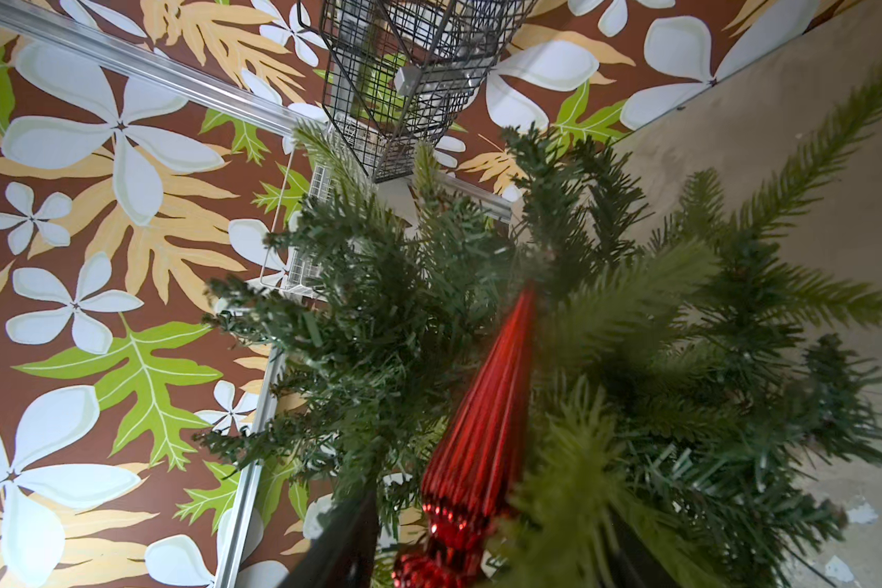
* **TCP delta to the slim dark red drop at (x=485, y=432):** right 0.2 centimeters, then up 1.4 centimeters, then forward 1.3 centimeters
